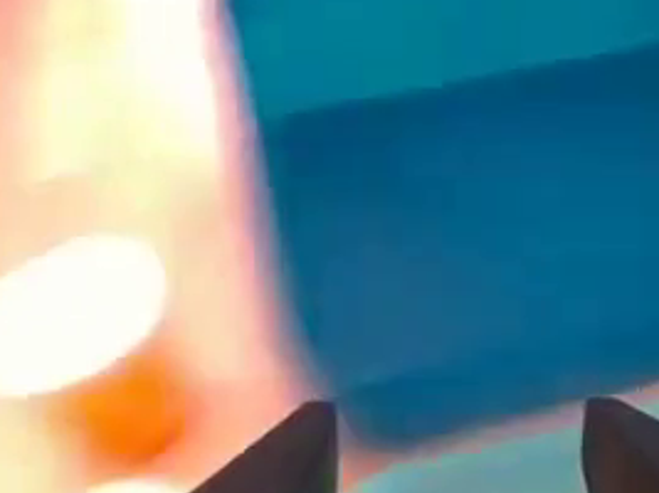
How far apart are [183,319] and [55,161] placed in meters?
0.097

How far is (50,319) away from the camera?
0.214 m

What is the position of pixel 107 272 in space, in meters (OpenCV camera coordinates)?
(-0.059, 0.007, 0.218)

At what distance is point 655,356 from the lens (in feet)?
0.730

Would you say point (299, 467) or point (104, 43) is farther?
point (104, 43)

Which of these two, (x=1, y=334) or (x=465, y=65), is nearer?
(x=1, y=334)

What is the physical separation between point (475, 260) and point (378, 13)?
100 millimetres

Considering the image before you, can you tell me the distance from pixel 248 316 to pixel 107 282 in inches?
2.69

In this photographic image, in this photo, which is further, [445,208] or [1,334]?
[445,208]

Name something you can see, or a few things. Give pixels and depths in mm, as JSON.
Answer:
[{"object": "blue bin", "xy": [650, 134], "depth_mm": 303}]

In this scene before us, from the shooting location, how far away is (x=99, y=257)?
0.724 ft

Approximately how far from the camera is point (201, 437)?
253 millimetres

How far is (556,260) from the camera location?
0.275 m

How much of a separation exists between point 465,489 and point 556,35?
0.190 meters

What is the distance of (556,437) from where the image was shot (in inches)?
9.37

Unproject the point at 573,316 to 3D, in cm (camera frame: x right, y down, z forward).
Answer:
(8.4, 2.4, 26.2)

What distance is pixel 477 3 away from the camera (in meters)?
0.305

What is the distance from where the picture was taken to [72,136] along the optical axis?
1.101ft
